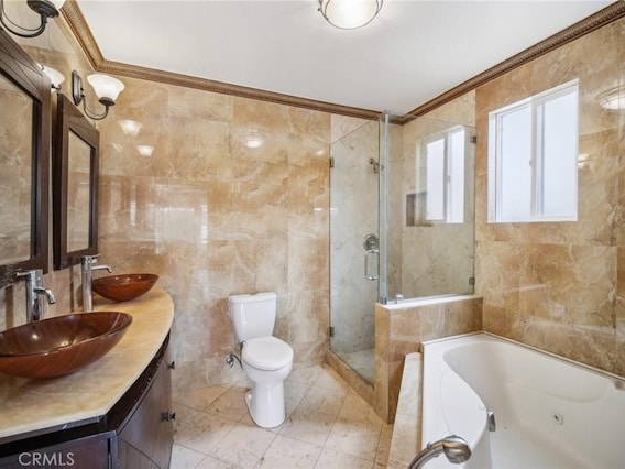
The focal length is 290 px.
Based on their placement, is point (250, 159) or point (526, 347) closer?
point (526, 347)

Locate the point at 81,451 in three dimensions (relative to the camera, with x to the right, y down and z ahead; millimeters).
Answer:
(-607, 572, 745)

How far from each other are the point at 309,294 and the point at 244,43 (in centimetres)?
201

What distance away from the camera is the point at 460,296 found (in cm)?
221

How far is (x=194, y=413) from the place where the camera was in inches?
79.6

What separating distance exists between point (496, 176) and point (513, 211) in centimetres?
29

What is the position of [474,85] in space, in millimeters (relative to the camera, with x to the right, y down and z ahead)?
(1262, -1162, 2244)

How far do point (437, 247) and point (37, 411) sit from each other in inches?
102

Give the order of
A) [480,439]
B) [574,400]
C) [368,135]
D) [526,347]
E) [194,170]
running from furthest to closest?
1. [368,135]
2. [194,170]
3. [526,347]
4. [574,400]
5. [480,439]

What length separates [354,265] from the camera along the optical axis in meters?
2.80

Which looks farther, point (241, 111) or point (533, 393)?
point (241, 111)

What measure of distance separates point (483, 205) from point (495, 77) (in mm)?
928

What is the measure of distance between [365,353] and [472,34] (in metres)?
2.49

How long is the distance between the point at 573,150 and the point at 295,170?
1.93 meters

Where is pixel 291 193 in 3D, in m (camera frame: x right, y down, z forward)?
(-0.20, -0.37, 2.58)

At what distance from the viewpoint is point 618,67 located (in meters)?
1.51

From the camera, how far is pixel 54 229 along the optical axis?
1.33m

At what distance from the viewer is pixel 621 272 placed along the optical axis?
1.49 m

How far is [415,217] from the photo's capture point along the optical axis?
270 cm

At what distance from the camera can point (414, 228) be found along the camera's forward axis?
2.69 m

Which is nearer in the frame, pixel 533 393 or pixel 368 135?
pixel 533 393

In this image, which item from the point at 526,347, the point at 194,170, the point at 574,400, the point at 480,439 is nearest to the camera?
the point at 480,439

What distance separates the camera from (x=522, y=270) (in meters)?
1.95
